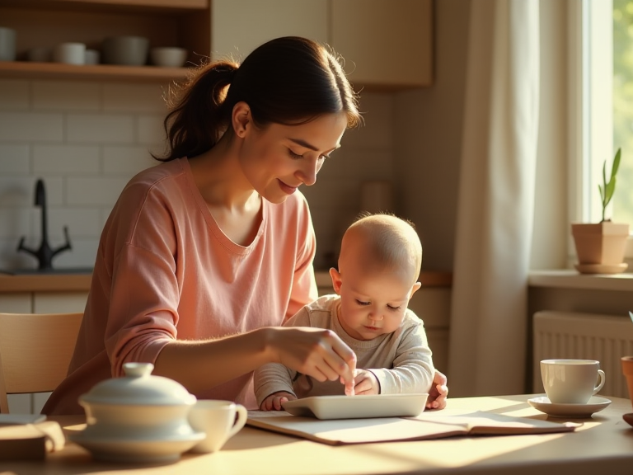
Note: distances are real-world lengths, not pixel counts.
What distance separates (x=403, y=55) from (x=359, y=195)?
63 centimetres

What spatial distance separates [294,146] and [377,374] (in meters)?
0.48

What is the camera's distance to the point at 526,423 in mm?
1474

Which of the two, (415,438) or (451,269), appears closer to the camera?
(415,438)

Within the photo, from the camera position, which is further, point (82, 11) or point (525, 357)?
point (82, 11)

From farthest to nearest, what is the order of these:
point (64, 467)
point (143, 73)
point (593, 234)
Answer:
point (143, 73) → point (593, 234) → point (64, 467)

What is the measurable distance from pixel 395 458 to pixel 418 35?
2863 millimetres

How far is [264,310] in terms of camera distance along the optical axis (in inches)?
81.2

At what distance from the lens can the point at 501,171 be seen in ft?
10.4

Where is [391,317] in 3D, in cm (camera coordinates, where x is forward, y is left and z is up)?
(178, -13, -14)

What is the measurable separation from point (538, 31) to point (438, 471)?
245 centimetres

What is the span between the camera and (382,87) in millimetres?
4001

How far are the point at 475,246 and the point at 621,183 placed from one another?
507 millimetres

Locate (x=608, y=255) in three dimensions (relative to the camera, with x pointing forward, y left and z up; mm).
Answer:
(2937, -860, -52)

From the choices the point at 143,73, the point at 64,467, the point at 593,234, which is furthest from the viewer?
the point at 143,73

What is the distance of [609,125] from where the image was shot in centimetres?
330

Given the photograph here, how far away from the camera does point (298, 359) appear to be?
1443 mm

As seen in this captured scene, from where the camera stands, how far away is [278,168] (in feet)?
6.31

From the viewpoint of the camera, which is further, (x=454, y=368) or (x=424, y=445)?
(x=454, y=368)

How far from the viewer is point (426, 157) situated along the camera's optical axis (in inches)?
157

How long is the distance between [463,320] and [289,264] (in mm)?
1318

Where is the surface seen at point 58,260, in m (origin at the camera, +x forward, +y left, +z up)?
(3.83, 0.97, -0.09)

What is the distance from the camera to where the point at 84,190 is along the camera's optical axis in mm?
3859
